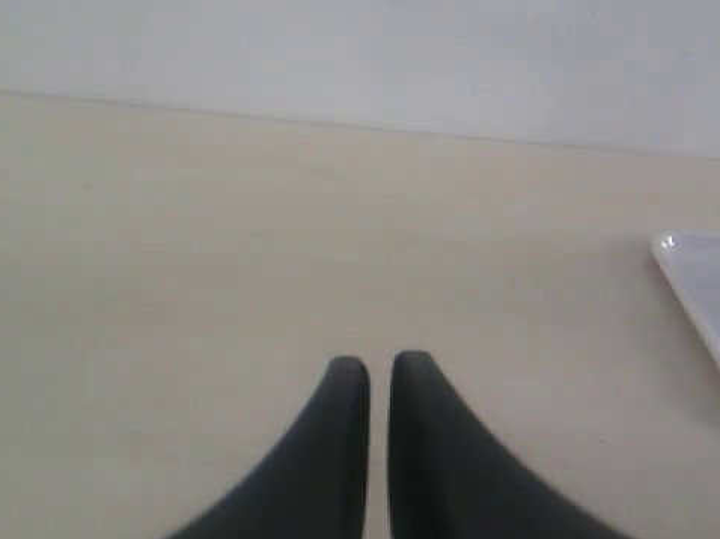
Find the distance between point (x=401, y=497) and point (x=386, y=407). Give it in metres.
0.278

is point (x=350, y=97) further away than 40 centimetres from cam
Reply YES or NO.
YES

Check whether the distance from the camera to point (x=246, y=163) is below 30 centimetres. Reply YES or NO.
NO

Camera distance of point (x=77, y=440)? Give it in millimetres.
349

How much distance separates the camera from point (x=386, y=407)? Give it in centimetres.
37.8

